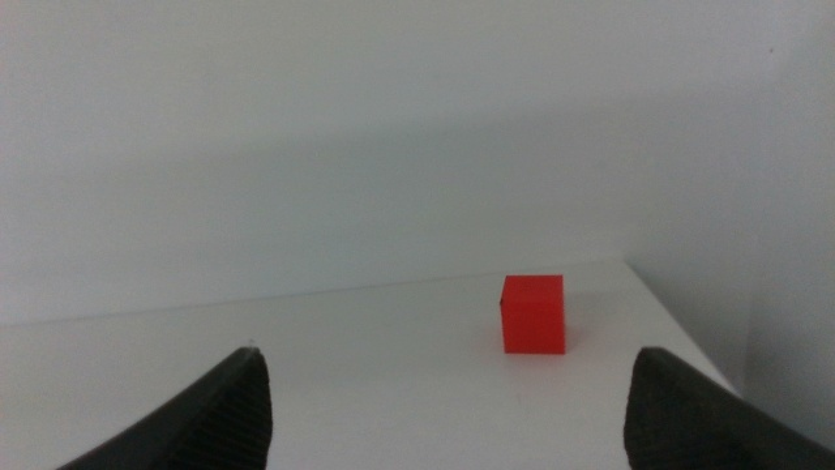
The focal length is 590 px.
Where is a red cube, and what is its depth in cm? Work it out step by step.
Pixel: (534, 313)
Endpoints: (532, 274), (532, 354)
Size in the image = 354 - 274 = 80 px
Actual size ~ 6.7 cm
Distance = focal length * actual size / size in the image = 590 * 6.7 / 80 = 49.4 cm
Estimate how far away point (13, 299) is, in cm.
65.8
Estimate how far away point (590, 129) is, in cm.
60.8
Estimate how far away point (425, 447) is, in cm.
40.4
